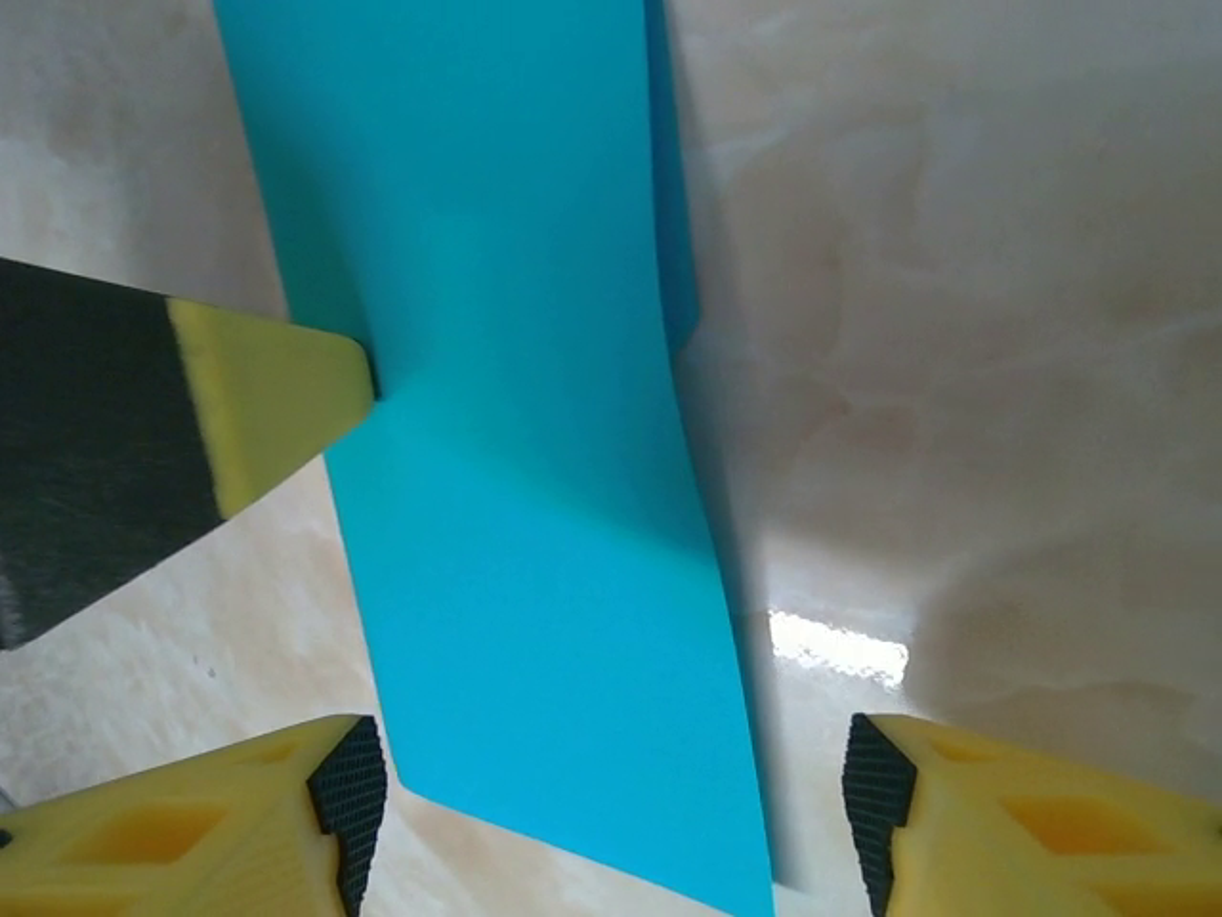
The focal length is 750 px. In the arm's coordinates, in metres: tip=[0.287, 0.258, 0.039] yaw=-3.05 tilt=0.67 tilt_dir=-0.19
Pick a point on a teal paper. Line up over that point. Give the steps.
Teal paper: pixel (455, 153)
Going straight down, the gripper lands at: (729, 654)
Gap right in the picture ≈ -0.053 m
Gap up in the picture ≈ 0.076 m
Picture right, in the arm's axes = (cos(yaw), sin(yaw)) = (cos(-3.05), sin(-3.05)) = (-0.996, -0.091)
Picture up, in the arm's axes = (-sin(yaw), cos(yaw)) = (0.091, -0.996)
Move = gap right × picture right + gap up × picture up = -0.053 × (-0.996, -0.091) + 0.076 × (0.091, -0.996) = (0.060, -0.071) m
New position = tip + move = (0.287, 0.258) + (0.060, -0.071) = (0.347, 0.187) m
Distance to move = √(0.060² + (-0.071)²) = 0.093 m
Lined up before the move (within 0.02 m)? 0.093 ≥ 0.02, so no
